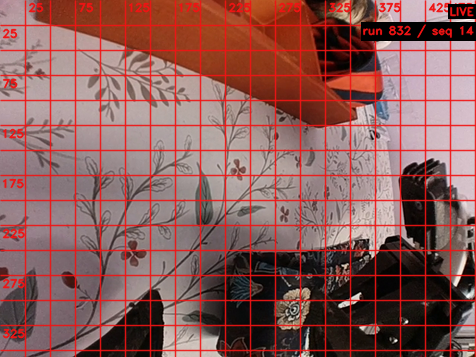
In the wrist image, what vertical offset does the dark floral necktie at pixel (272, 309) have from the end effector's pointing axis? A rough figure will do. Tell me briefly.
A correction of 19 mm down.
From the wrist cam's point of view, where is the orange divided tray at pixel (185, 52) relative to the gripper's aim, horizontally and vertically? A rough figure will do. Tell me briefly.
Move 28 mm to the left and 93 mm up.
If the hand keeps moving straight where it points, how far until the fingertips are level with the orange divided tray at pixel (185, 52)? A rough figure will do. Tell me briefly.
It's 81 mm.
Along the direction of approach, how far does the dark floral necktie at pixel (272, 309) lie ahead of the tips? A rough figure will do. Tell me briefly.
Estimated 9 mm.
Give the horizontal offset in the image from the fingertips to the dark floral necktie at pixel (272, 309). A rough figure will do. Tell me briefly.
For the dark floral necktie at pixel (272, 309): 17 mm to the right.
